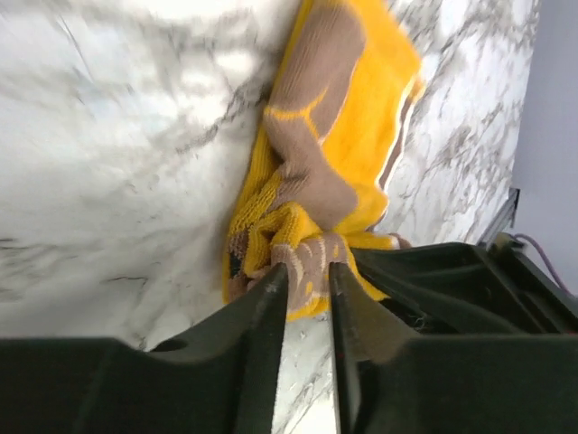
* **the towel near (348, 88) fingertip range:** 108 mm.
